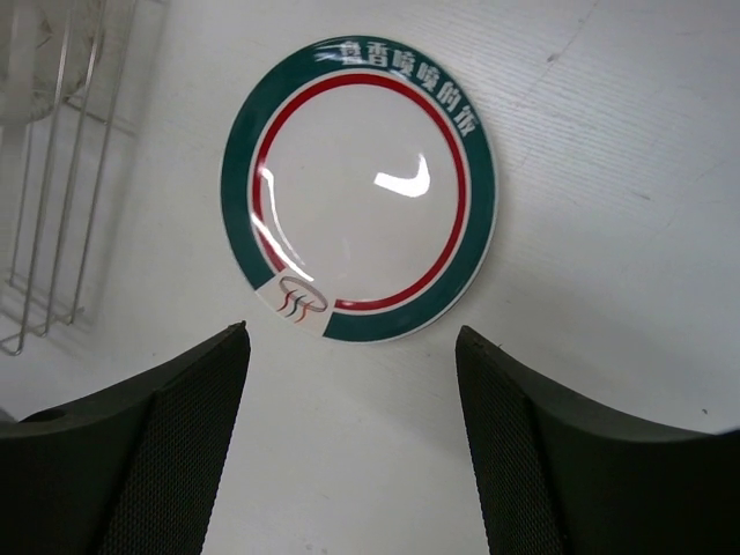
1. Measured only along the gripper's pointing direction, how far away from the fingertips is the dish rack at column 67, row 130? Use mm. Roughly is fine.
Approx. 291 mm.
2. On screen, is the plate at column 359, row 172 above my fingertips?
Yes.
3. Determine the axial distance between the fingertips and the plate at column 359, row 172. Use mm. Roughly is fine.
168 mm.
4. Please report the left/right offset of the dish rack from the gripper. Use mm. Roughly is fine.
Roughly 277 mm to the left.
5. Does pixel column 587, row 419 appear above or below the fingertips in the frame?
Pixel column 587, row 419 appears below the fingertips in the frame.
